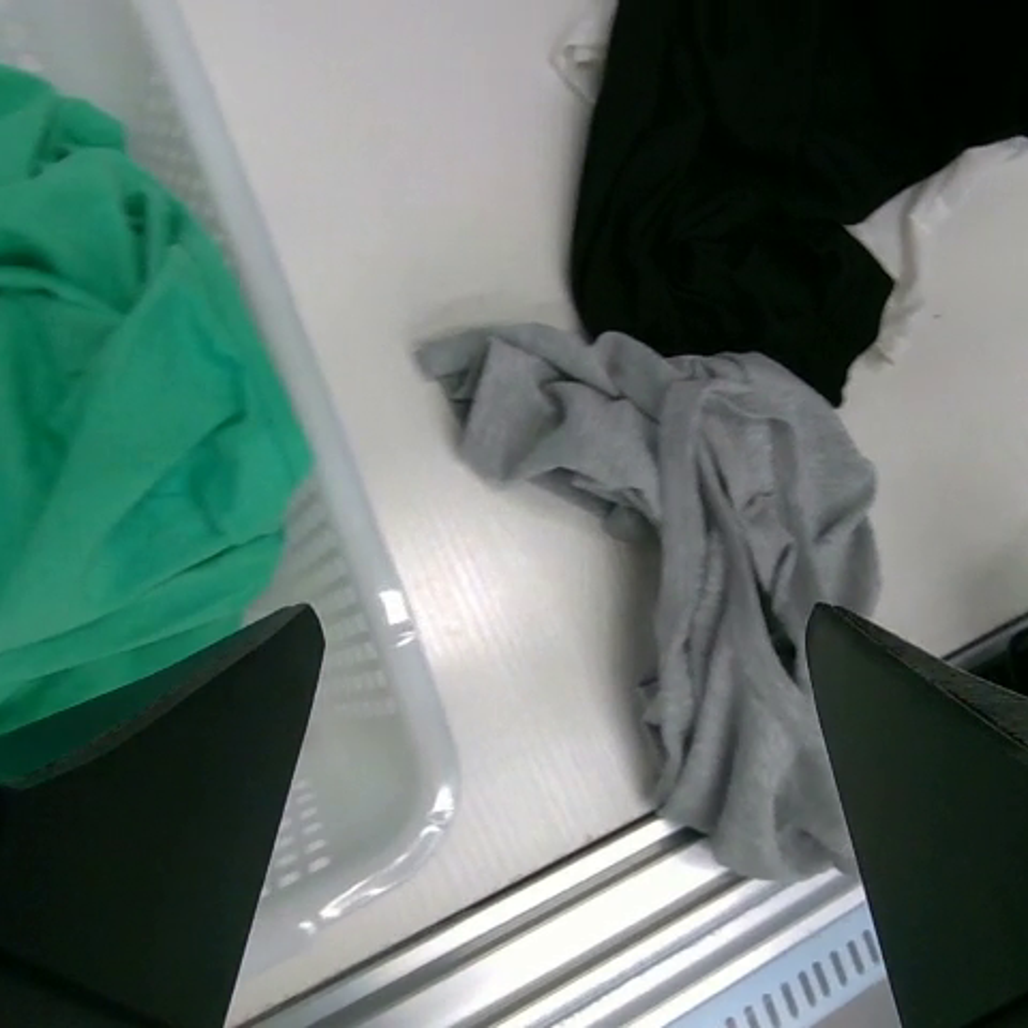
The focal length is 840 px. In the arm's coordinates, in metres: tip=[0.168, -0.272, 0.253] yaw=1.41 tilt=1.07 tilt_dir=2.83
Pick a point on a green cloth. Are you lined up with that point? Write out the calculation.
Green cloth: at (97, 455)
Spot straight below the gripper: (423, 647)
Gap right in the picture ≈ -0.108 m
Gap up in the picture ≈ 0.051 m
Picture right, in the arm's axes = (cos(yaw), sin(yaw)) = (cos(1.41), sin(1.41)) = (0.160, 0.987)
Picture up, in the arm's axes = (-sin(yaw), cos(yaw)) = (-0.987, 0.160)
Move = gap right × picture right + gap up × picture up = -0.108 × (0.160, 0.987) + 0.051 × (-0.987, 0.160) = (-0.068, -0.098) m
Goal = tip + move = (0.168, -0.272) + (-0.068, -0.098) = (0.100, -0.370) m
Distance to move = √((-0.068)² + (-0.098)²) = 0.119 m
Lined up (within 0.02 m)? 0.119 ≥ 0.02, so no
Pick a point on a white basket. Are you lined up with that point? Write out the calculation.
White basket: at (373, 797)
Spot straight below the gripper: (423, 647)
Gap right in the picture ≈ -0.023 m
Gap up in the picture ≈ -0.055 m
Picture right, in the arm's axes = (cos(yaw), sin(yaw)) = (cos(1.41), sin(1.41)) = (0.160, 0.987)
Picture up, in the arm's axes = (-sin(yaw), cos(yaw)) = (-0.987, 0.160)
Move = gap right × picture right + gap up × picture up = -0.023 × (0.160, 0.987) + (-0.055) × (-0.987, 0.160) = (0.051, -0.032) m
Goal = tip + move = (0.168, -0.272) + (0.051, -0.032) = (0.219, -0.304) m
Distance to move = √(0.051² + (-0.032)²) = 0.060 m
Lined up (within 0.02 m)? 0.060 ≥ 0.02, so no
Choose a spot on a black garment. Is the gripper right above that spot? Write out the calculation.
Black garment: at (759, 123)
Spot straight below the gripper: (423, 647)
Gap right in the picture ≈ 0.158 m
Gap up in the picture ≈ 0.266 m
Picture right, in the arm's axes = (cos(yaw), sin(yaw)) = (cos(1.41), sin(1.41)) = (0.160, 0.987)
Picture up, in the arm's axes = (-sin(yaw), cos(yaw)) = (-0.987, 0.160)
Move = gap right × picture right + gap up × picture up = 0.158 × (0.160, 0.987) + 0.266 × (-0.987, 0.160) = (-0.237, 0.199) m
Goal = tip + move = (0.168, -0.272) + (-0.237, 0.199) = (-0.069, -0.073) m
Distance to move = √((-0.237)² + 0.199²) = 0.309 m
Lined up (within 0.02 m)? 0.309 ≥ 0.02, so no
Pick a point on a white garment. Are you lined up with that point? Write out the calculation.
White garment: at (896, 234)
Spot straight below the gripper: (423, 647)
Gap right in the picture ≈ 0.272 m
Gap up in the picture ≈ 0.246 m
Picture right, in the arm's axes = (cos(yaw), sin(yaw)) = (cos(1.41), sin(1.41)) = (0.160, 0.987)
Picture up, in the arm's axes = (-sin(yaw), cos(yaw)) = (-0.987, 0.160)
Move = gap right × picture right + gap up × picture up = 0.272 × (0.160, 0.987) + 0.246 × (-0.987, 0.160) = (-0.199, 0.308) m
Goal = tip + move = (0.168, -0.272) + (-0.199, 0.308) = (-0.031, 0.036) m
Distance to move = √((-0.199)² + 0.308²) = 0.367 m
Lined up (within 0.02 m)? 0.367 ≥ 0.02, so no
